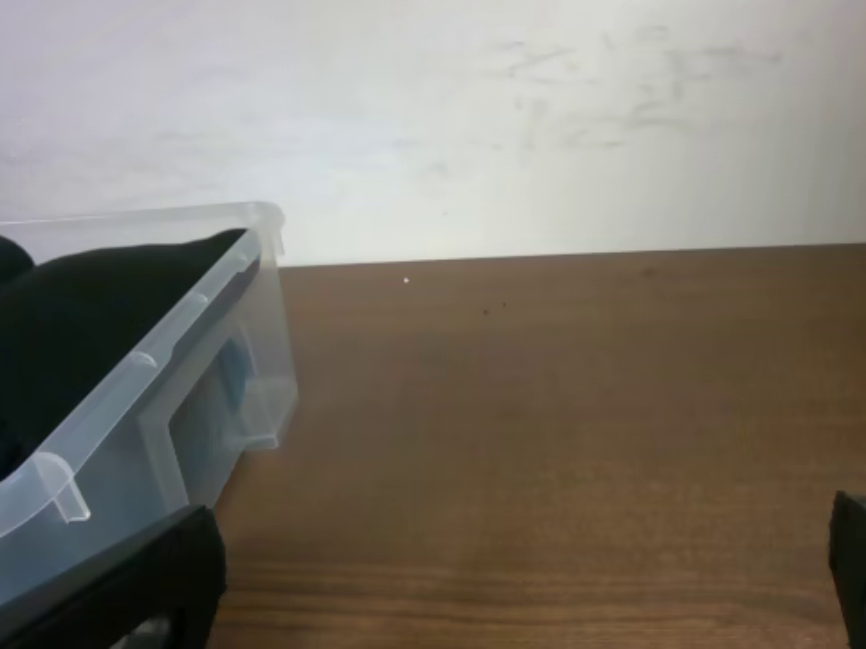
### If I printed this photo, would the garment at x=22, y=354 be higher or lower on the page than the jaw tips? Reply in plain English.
The garment at x=22, y=354 is higher in the photo.

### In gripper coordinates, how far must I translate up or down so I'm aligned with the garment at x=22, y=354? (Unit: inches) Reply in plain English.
The TCP, moving up or down in the gripper's frame to center on the garment at x=22, y=354, needs to go 1.5 in down.

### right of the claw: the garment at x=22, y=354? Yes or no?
no

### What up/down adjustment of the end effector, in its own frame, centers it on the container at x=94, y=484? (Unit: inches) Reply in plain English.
The TCP, moving up or down in the gripper frame to center on the container at x=94, y=484, needs to go 2.5 in down.

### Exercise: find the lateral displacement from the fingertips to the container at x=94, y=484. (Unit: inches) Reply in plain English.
Centering the tool tip on the container at x=94, y=484 calls for a sideways translation of 5.6 in left.

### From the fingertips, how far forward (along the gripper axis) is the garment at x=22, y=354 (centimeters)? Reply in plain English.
In the pointing direction, the distance still to close between the jaws and the garment at x=22, y=354 is 13.3 cm.

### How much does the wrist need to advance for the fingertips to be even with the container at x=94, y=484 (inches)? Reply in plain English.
The forward offset of the container at x=94, y=484 from the gripper's fingertips along the gripper's axis is 3.4 in.

